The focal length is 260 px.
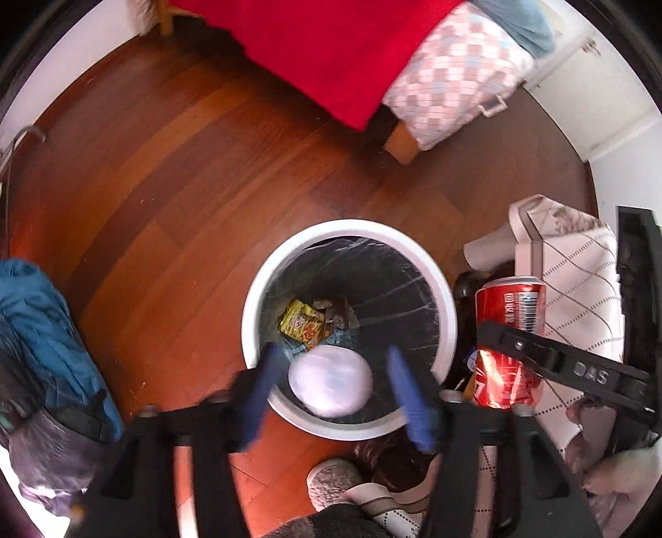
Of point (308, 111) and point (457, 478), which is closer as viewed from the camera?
point (457, 478)

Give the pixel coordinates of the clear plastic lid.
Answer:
(331,381)

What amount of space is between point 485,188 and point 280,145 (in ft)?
2.216

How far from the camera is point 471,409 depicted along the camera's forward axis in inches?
2.69

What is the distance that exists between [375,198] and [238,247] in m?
0.346

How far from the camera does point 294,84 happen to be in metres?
0.509

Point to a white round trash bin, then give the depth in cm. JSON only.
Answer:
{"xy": [447, 306], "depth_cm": 28.7}

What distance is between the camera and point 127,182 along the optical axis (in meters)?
0.462

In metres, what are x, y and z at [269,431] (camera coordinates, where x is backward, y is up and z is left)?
(-0.453, -0.317, 0.134)

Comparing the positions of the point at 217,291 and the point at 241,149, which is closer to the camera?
the point at 217,291

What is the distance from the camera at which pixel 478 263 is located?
55.5 centimetres

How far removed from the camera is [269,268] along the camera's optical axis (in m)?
0.249

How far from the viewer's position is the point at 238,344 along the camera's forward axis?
475mm

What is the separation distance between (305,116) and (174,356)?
0.692m

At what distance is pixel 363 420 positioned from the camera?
10.28 inches

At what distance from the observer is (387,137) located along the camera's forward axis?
2.147 feet

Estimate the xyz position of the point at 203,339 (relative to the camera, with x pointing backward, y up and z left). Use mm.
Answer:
(-459, -118, 264)

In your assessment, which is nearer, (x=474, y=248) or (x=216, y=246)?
(x=216, y=246)

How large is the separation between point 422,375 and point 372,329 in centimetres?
37.5

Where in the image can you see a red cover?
(331, 50)
